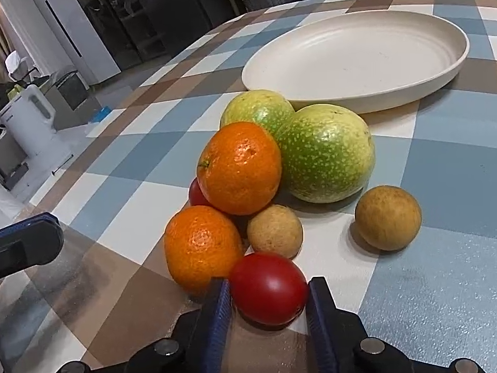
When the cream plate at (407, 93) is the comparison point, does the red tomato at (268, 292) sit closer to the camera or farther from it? closer
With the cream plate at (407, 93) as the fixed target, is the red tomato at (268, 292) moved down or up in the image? up
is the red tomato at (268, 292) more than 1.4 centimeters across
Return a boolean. true
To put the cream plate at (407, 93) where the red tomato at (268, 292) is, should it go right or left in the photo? left
